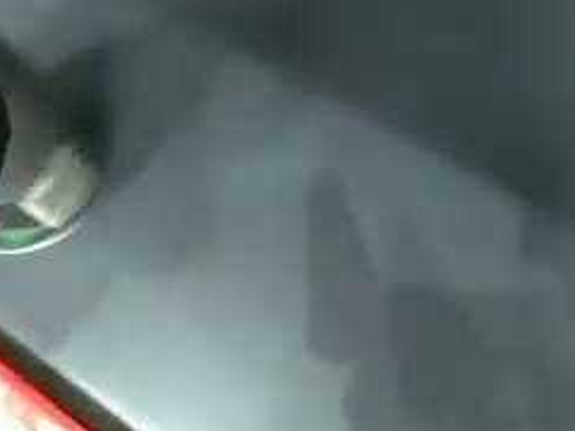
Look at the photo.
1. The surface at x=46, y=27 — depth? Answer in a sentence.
The depth is 33.9 cm.
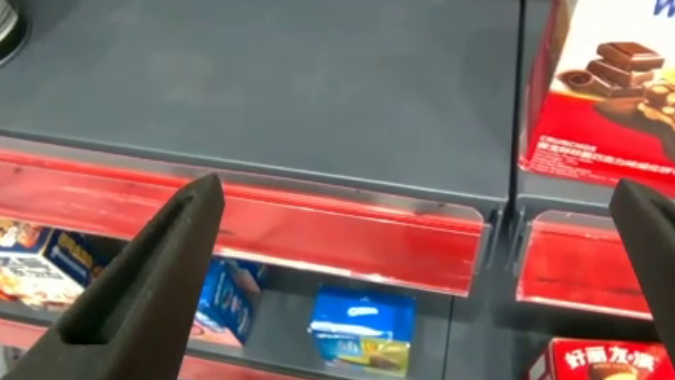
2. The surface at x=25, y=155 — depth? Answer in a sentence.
The depth is 25.3 cm.
